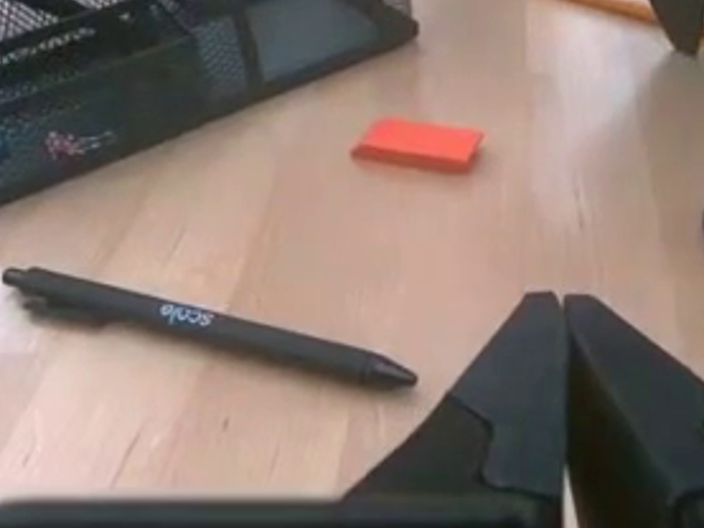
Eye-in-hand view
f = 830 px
Query: Which object has the greater depth, the point at 593,501 or the point at 672,270?
Result: The point at 672,270.
Query: Range to the point at 466,295? Answer in centimetres.
Result: 26 cm.
Query: How far off is the point at 550,112 from whoever took this picture? Answer in centimetres.
Result: 33 cm.
Query: Check: the point at 19,364 nearer than 10 cm to camera? Return a boolean.
Result: False
Query: Quick one: depth of the point at 90,298? Answer in centimetres.
Result: 27 cm.
Query: In this picture, how far from the camera is the point at 1,369? Answer in centimetres.
Result: 27 cm.
